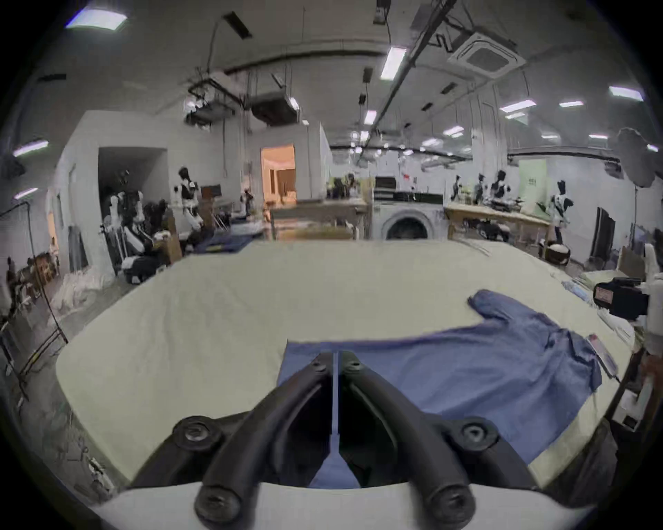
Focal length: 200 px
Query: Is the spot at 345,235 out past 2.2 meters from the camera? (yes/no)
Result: no
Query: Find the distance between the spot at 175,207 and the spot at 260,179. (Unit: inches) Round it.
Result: 143 inches
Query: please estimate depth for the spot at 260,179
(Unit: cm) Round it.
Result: 582 centimeters
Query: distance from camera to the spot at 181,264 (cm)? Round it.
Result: 73 centimeters
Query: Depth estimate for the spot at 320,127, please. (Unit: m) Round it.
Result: 5.20 meters
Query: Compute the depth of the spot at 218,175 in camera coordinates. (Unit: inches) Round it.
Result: 192 inches
